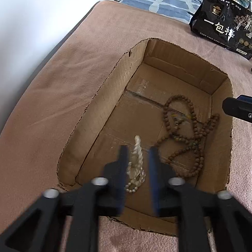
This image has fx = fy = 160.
Q1. what is distance between pixel (207, 82) and pixel (15, 40)
(A) 0.22 meters (B) 0.35 meters
A1. (B) 0.35 meters

Q2. Need the closer of pixel (223, 128) and the cardboard box located at (219, 91) to the camera.
(A) the cardboard box located at (219, 91) (B) pixel (223, 128)
A2. (B) pixel (223, 128)

Q3. Tell me how far into the scene pixel (16, 137) sits, measured from the camera.
(A) 0.20 meters (B) 0.08 meters (C) 0.13 meters
A3. (A) 0.20 meters

Q4. depth of pixel (208, 100)
(A) 0.27 meters (B) 0.13 meters
A4. (A) 0.27 meters

Q5. Estimate depth: pixel (15, 40).
(A) 0.19 meters (B) 0.04 meters (C) 0.02 meters (D) 0.09 meters
A5. (A) 0.19 meters

Q6. At what distance from the camera does pixel (207, 82) appear?
(A) 0.26 meters (B) 0.16 meters
A6. (A) 0.26 meters

Q7. the camera and pixel (182, 75) less than 0.1 meters apart?
(A) Yes (B) No
A7. (B) No

Q8. Measure how far pixel (16, 137) and the cardboard box located at (219, 91) are from each other.
(A) 0.35 meters (B) 0.68 meters
A8. (A) 0.35 meters

